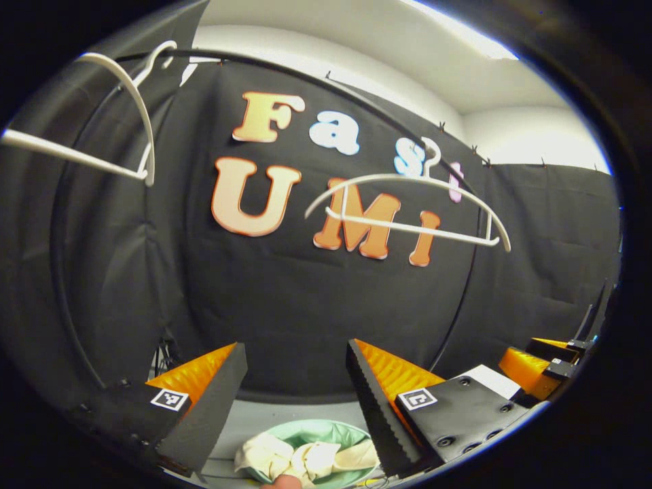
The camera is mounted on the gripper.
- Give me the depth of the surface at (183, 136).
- Roughly 67.0 cm from the viewpoint.
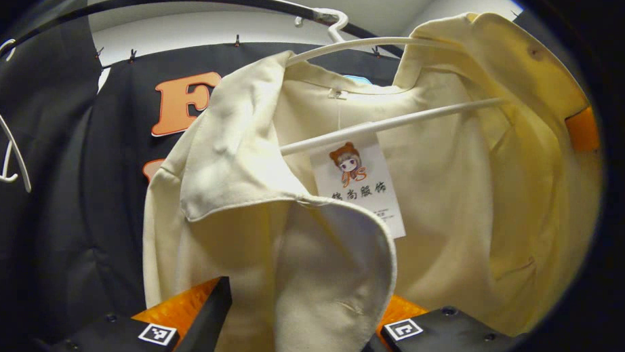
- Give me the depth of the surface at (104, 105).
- Roughly 57.9 cm from the viewpoint.
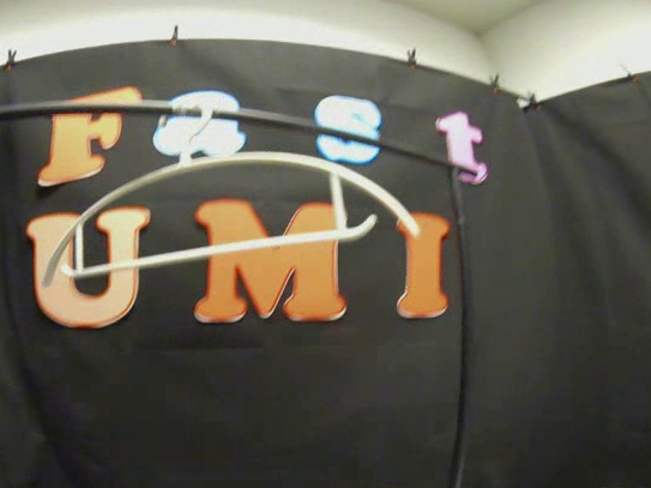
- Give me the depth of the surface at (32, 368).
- Roughly 71.0 cm from the viewpoint.
